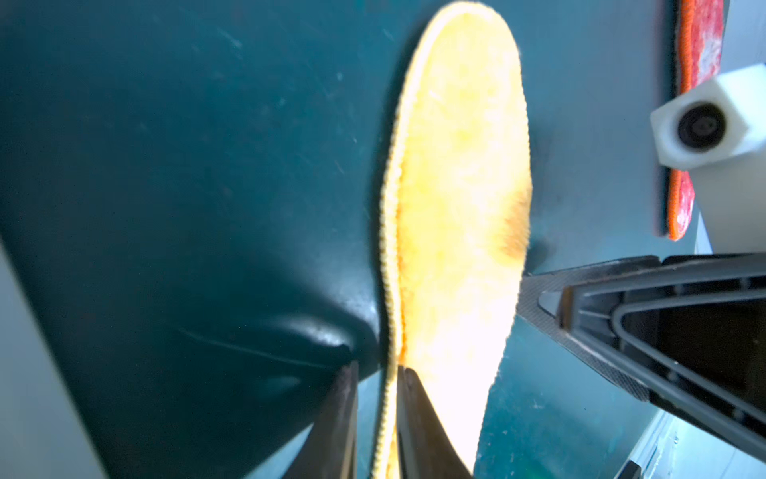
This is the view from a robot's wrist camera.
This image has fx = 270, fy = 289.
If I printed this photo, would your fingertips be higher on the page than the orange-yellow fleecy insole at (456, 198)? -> no
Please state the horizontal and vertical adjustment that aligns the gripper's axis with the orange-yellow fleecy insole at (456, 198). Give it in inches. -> 1.1 inches right, 2.1 inches up
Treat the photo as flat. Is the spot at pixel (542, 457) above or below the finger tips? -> below
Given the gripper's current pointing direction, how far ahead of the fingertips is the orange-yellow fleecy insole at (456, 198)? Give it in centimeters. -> 3.3 centimeters
